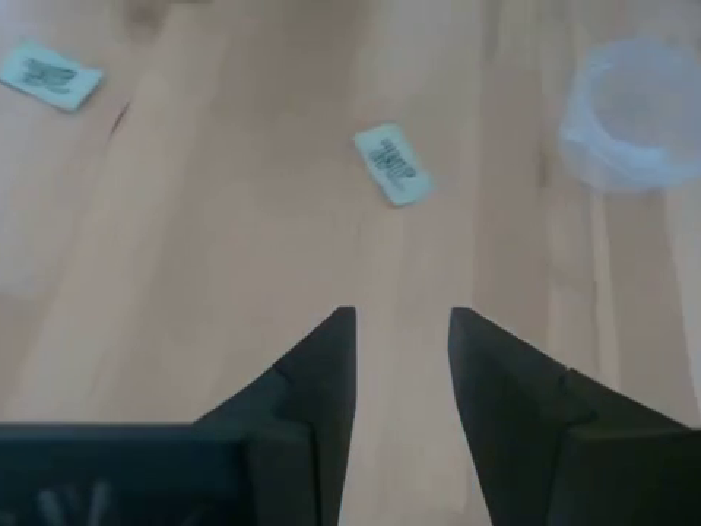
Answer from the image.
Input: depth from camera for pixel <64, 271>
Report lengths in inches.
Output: 10.4
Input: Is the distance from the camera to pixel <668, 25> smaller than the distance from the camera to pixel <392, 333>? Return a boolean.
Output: false
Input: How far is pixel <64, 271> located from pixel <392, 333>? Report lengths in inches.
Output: 7.4
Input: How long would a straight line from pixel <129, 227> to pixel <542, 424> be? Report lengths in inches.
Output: 10.7
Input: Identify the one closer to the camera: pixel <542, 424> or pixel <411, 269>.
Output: pixel <542, 424>
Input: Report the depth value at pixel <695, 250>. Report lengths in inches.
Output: 13.3
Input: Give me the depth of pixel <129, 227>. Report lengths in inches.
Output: 11.0
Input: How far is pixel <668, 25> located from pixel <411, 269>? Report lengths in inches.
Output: 14.6
